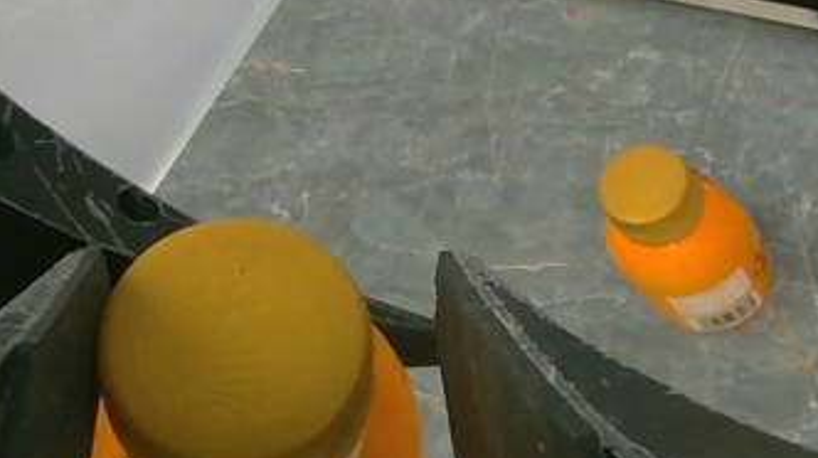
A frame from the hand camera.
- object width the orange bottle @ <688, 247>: 6cm
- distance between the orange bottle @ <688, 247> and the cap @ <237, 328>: 34cm
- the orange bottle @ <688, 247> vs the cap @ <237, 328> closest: The cap
